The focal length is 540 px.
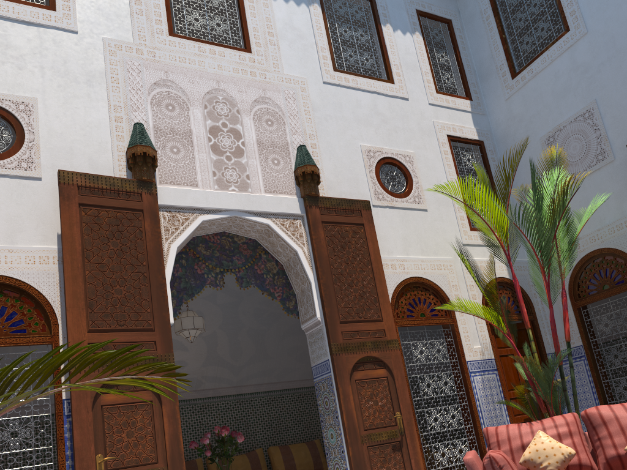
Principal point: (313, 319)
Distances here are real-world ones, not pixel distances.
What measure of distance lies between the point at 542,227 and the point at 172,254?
2446mm

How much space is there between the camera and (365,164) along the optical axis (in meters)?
4.41

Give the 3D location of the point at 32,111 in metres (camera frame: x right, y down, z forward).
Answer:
(-1.72, -1.28, 3.28)

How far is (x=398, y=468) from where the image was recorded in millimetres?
3685

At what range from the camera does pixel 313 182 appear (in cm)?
400

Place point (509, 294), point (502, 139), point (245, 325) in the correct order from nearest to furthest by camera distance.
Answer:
point (509, 294), point (502, 139), point (245, 325)

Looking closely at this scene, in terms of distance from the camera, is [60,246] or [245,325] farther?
[245,325]

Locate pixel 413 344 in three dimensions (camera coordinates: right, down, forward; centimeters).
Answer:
(132, 33, 707)

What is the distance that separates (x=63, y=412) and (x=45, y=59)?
7.39 ft

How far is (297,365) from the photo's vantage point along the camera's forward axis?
6217 mm

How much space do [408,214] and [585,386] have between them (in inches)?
81.9

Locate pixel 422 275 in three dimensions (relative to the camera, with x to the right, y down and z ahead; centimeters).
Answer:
(89, -36, 435)

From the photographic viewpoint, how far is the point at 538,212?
139 inches

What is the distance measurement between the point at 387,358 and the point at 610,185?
2.32m

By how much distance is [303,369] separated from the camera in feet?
20.5

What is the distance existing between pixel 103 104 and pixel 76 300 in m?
1.40

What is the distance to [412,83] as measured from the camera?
16.3 ft

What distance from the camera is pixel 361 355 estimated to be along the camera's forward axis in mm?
3788

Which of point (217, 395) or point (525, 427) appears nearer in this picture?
point (525, 427)

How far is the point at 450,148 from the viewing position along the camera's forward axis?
496 cm

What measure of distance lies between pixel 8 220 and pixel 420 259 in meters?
2.94

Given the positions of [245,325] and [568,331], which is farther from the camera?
[245,325]

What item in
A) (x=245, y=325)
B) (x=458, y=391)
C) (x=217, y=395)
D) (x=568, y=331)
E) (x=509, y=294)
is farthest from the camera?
(x=245, y=325)
